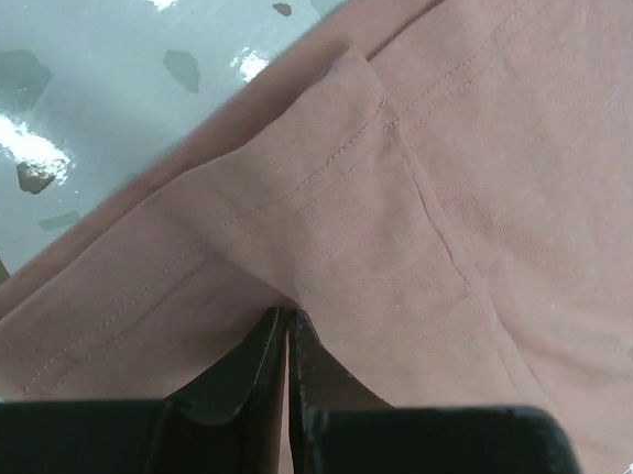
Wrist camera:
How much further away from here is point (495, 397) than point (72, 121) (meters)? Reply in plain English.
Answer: Taking point (72, 121) as the reference, point (495, 397) is farther away by 0.086 m.
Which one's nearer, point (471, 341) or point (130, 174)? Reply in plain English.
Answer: Checking point (471, 341) against point (130, 174), the one with less depth is point (130, 174).
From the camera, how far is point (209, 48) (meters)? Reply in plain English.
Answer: Measured from the camera, point (209, 48) is 0.115 m away.
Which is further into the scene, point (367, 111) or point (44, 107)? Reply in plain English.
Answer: Depth comparison of point (367, 111) and point (44, 107): the farther is point (367, 111).
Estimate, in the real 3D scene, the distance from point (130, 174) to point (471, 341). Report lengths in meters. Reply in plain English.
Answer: The Euclidean distance from point (130, 174) to point (471, 341) measures 0.144 m.
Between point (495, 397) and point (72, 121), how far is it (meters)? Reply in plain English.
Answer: Point (72, 121) and point (495, 397) are 0.200 m apart.
